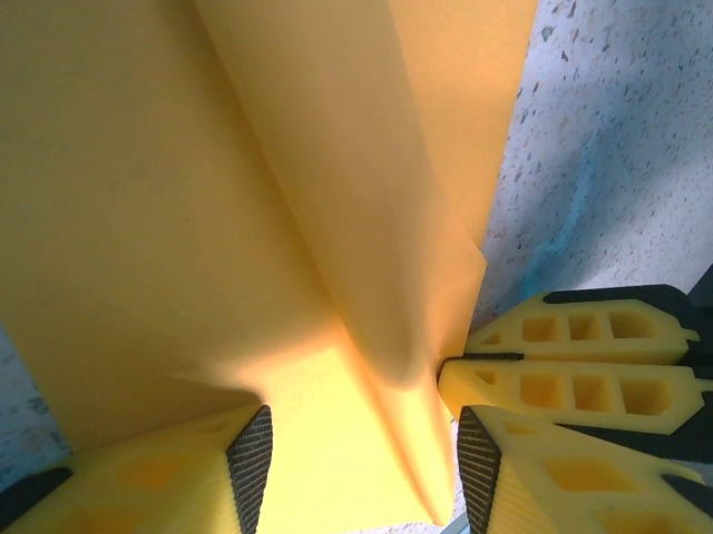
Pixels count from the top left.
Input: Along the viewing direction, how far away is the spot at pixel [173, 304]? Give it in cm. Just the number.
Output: 6.7
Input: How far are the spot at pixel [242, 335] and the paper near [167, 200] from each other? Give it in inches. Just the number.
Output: 1.2
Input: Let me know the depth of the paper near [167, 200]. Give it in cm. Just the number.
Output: 6.0
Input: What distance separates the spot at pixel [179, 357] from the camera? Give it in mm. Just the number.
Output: 73
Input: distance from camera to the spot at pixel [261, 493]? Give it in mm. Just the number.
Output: 96
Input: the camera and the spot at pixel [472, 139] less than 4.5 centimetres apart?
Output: Nope.
